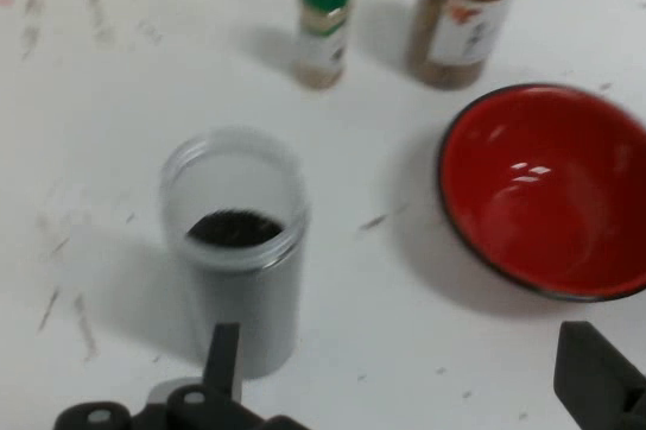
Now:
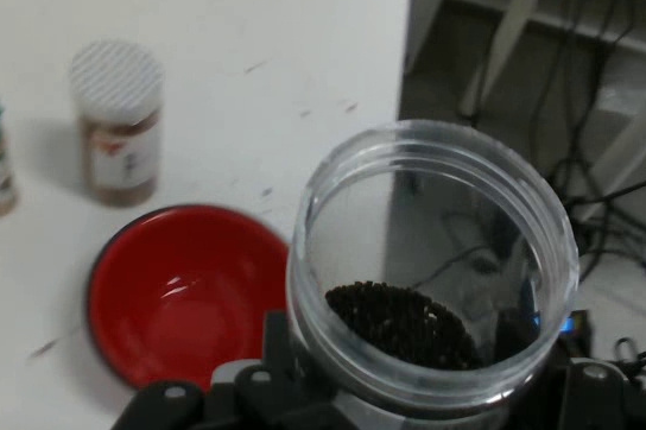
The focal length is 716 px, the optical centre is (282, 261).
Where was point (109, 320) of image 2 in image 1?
[457, 196]
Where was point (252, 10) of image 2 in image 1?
out of view
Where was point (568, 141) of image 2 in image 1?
out of view
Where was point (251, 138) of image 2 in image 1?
[585, 25]
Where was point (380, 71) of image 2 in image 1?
out of view
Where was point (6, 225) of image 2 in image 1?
[331, 98]
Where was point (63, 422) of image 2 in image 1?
[393, 298]
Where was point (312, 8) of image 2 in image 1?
out of view
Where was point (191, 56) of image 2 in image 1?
out of view
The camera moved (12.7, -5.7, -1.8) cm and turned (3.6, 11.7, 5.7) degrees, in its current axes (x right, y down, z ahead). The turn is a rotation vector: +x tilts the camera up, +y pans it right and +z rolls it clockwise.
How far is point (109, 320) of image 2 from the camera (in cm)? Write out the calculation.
Same point in image 1: (457, 196)
Lens distortion: small
With the camera's turn undone = (457, 196) rotated by (-3.6, -11.7, -5.7) degrees = (302, 233)
Parallax in x = 302 - 109 = 193 px
Pixels from centre = 302 - 282 = 20 px
Depth = (focal length * move right - pixels from centre * move ahead) / parallax = (716 * 12.7 - 20 * (-1.8)) / 193 = (9093.2 - (-36)) / 193 = 9129.2 / 193 = 47.3 cm
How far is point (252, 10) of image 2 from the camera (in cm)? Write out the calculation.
Same point in image 1: out of view, so can't triangulate
Depth by eye: about 72.2 cm
